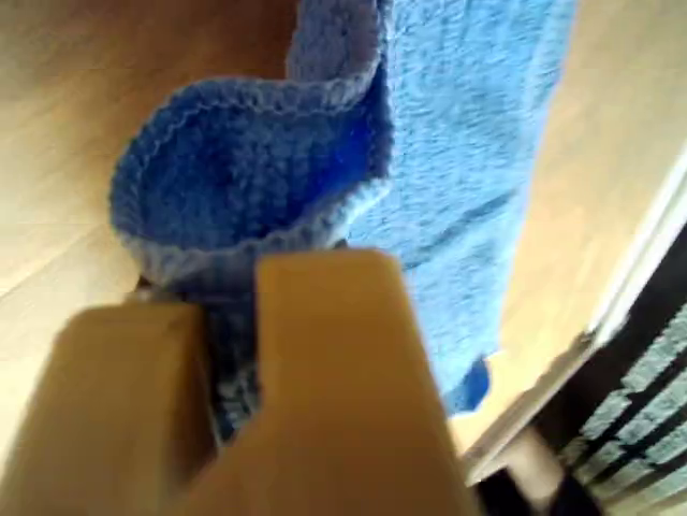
If I'm looking through this camera, how far away is the spot at pixel (506, 428), in meters? Answer in a sentence. -> The spot at pixel (506, 428) lies at roughly 0.636 metres from the camera.
If I'm looking through this camera, how far away is the spot at pixel (527, 470), in meters? Answer in a sentence. -> The spot at pixel (527, 470) lies at roughly 1.018 metres from the camera.
If I'm looking through this camera, how far away is the spot at pixel (531, 495), in meters? Answer in a sentence. -> The spot at pixel (531, 495) lies at roughly 1.030 metres from the camera.
